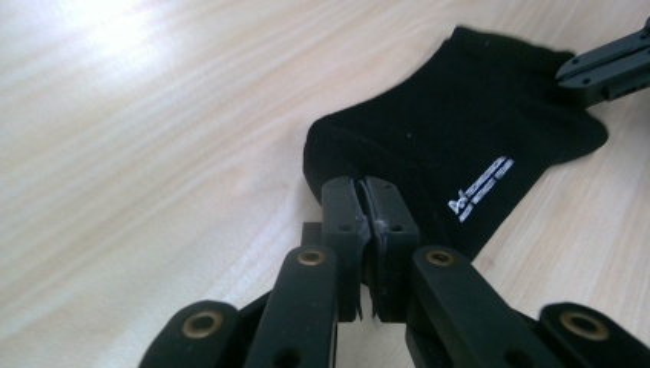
- How far off is the sock seen at (451, 146) from whoever took this picture? Answer in mm. Use a full sentence.
- From where the picture was taken, the sock seen at (451, 146) is about 167 mm away.
- Depth reading at the spot at (630, 258)? Answer in mm. Use a full sentence.
- The z-distance from the camera to the spot at (630, 258) is 158 mm.
- What depth does the camera see the spot at (36, 319) at? Answer in mm. Use a full sentence.
- The z-distance from the camera to the spot at (36, 319) is 112 mm.
- Is the spot at (621, 339) nearer to the camera than the spot at (413, 198), or the other way round? Use a full sentence.
- Looking at the spot at (413, 198) and the spot at (621, 339), the camera sits closer to the spot at (621, 339).
- Can you tell how far the spot at (0, 256) is from the camera? Answer in mm. Use a full sentence.
- The photo places the spot at (0, 256) at a depth of 119 mm.
- Tell me which of the spot at (518, 203) and the spot at (63, 284) is more distant from the lens. Use a full sentence.
- Given the spot at (518, 203) and the spot at (63, 284), the farther one from the lens is the spot at (518, 203).
- dist the sock seen at (451, 146) to the spot at (413, 198)? Answer in mm. Reply in plain English.
- Straight-line distance, the sock seen at (451, 146) to the spot at (413, 198): 46 mm.
